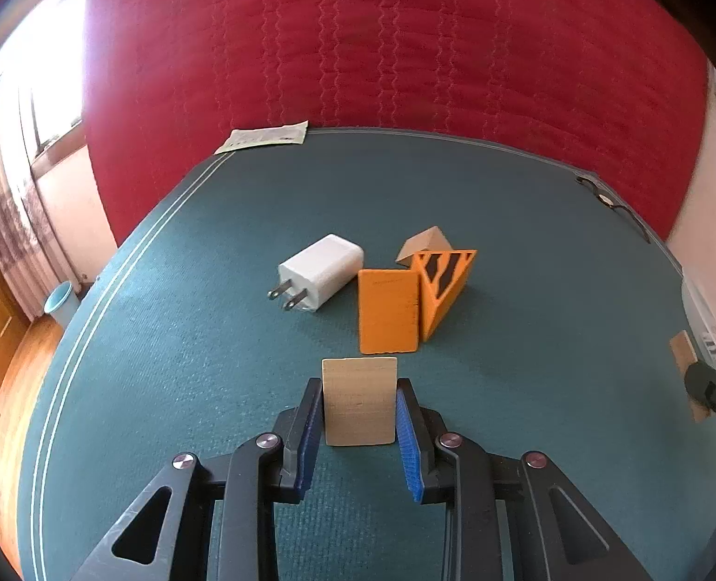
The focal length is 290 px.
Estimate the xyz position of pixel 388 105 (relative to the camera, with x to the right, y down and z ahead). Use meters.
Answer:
(0.053, -0.336, 0.439)

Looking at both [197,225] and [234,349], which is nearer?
[234,349]

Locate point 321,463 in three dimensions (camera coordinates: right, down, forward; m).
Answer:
(-0.016, 0.073, 0.105)

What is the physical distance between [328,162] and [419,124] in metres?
0.244

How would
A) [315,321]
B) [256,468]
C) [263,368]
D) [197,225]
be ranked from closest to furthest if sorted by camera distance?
[256,468] < [263,368] < [315,321] < [197,225]

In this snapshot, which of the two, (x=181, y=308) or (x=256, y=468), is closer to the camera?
(x=256, y=468)

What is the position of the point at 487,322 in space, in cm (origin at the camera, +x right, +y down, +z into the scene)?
(7.9, 1.8, 16.1)

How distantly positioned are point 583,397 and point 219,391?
203 mm

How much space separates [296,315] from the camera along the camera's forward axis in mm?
163

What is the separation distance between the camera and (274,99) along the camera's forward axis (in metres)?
0.428

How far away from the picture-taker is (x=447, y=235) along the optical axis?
8.87 inches

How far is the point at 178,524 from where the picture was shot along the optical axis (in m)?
0.038

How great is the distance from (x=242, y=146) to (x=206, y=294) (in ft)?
1.082

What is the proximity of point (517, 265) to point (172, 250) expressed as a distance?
0.287 metres

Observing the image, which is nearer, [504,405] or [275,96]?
[504,405]

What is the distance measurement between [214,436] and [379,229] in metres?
0.185

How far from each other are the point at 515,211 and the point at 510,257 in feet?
0.309

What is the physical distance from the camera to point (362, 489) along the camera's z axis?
97mm

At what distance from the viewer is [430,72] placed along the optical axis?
1.285 feet

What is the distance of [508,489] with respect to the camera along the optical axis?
0.189ft

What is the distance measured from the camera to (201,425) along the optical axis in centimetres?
11.3

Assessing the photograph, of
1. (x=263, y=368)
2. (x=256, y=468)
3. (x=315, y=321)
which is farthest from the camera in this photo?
(x=315, y=321)

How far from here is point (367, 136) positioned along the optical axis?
41.9cm
